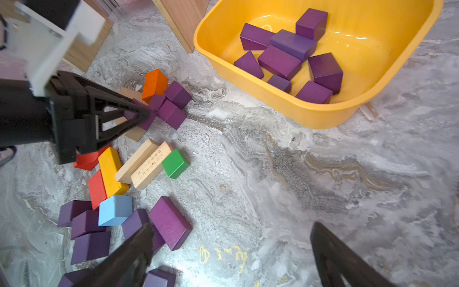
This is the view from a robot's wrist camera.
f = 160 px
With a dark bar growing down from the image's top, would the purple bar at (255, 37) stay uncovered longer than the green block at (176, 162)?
No
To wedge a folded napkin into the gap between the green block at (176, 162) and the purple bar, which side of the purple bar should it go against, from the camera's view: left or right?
Left
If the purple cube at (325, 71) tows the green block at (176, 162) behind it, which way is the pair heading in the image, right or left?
Right
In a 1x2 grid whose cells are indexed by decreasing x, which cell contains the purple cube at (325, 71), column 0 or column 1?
Column 0
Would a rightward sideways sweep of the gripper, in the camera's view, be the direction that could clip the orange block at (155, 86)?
No
